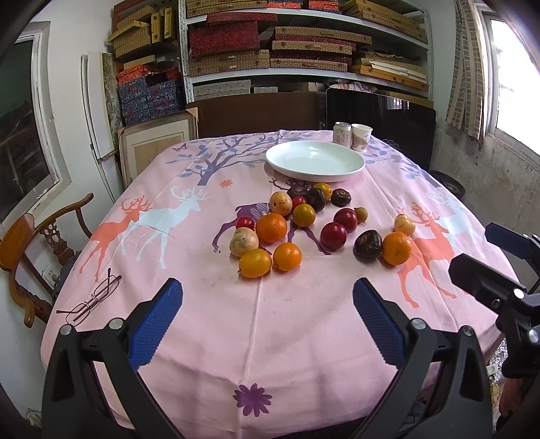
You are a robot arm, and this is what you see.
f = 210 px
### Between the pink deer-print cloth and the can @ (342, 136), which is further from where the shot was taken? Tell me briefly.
The can is the more distant one.

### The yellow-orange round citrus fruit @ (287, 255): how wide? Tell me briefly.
37 millimeters, roughly.

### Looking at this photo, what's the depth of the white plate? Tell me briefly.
I'd estimate 548 millimeters.

